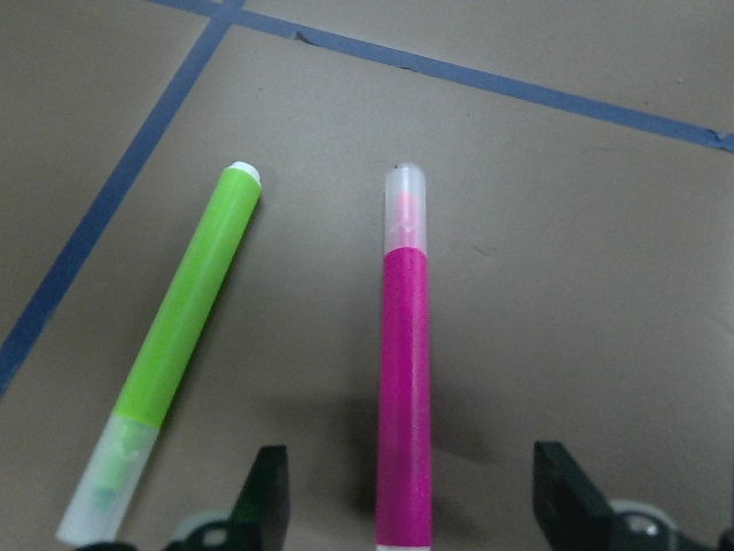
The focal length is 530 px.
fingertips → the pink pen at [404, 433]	11 millimeters
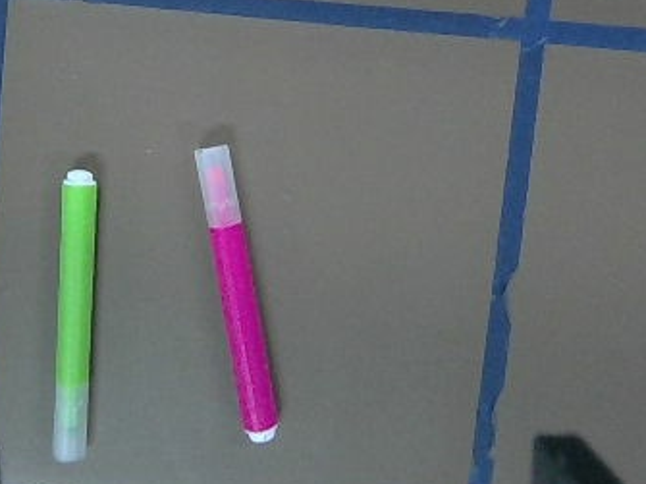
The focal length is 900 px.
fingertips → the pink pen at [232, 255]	239 millimeters
